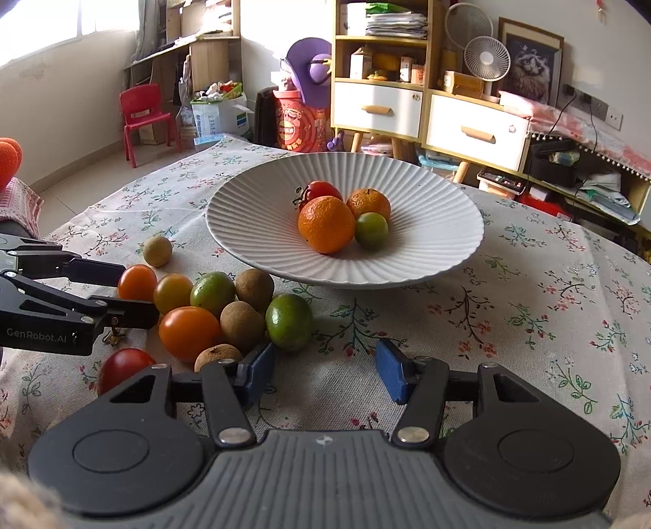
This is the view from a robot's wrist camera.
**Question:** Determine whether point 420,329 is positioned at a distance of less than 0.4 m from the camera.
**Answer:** yep

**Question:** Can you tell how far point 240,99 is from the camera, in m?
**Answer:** 1.386 m

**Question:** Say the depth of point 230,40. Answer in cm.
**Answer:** 133.7 cm

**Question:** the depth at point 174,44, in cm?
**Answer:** 127.7 cm

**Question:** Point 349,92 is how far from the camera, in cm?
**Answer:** 102.0 cm

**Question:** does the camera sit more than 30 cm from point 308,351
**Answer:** nope

